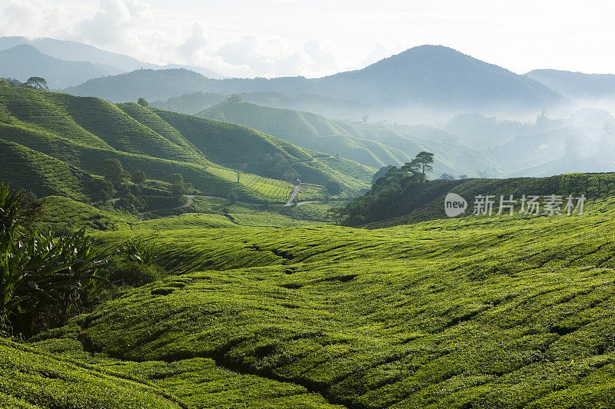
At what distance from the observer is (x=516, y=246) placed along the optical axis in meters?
52.0

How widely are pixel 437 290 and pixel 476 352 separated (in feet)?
48.6

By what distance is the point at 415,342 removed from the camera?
31.3 m

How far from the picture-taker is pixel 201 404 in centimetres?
2500

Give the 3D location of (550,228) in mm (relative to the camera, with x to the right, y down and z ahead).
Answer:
(34269, 3411, 57125)

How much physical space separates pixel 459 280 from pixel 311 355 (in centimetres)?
2094

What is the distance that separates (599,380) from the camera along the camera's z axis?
2145cm

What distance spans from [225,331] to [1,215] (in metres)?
31.8

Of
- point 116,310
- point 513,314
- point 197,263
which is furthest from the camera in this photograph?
point 197,263

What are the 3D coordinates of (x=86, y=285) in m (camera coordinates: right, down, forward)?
(-25.13, 9.22, 46.12)

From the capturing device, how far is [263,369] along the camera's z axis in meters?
30.1

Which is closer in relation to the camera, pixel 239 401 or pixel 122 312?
pixel 239 401

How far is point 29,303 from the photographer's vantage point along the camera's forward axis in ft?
125

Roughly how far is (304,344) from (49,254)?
27.5 metres

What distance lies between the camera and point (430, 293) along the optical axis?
1657 inches

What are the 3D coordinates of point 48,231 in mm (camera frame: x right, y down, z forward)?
(-30726, 3141, 48031)

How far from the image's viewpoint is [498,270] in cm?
4347

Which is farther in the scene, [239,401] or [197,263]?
[197,263]

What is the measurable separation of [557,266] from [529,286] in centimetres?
698

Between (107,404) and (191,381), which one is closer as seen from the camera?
(107,404)

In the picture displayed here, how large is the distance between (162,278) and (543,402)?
5454 cm

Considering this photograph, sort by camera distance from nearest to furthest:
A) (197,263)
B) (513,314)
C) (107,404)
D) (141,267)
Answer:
(107,404), (513,314), (141,267), (197,263)

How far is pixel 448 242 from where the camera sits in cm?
6700
